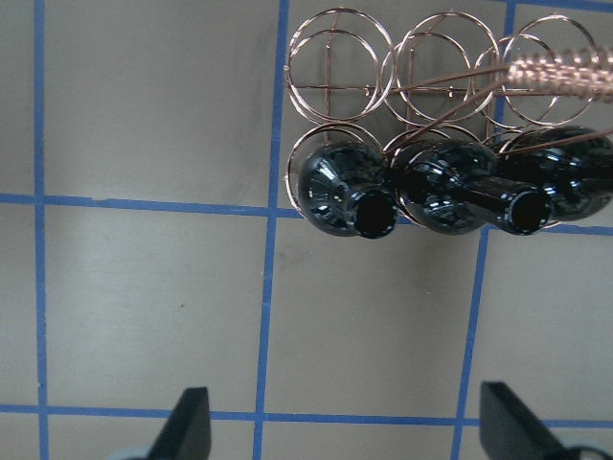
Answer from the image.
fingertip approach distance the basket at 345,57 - 13 inches
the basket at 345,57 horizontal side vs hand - Right
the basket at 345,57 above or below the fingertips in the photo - Above
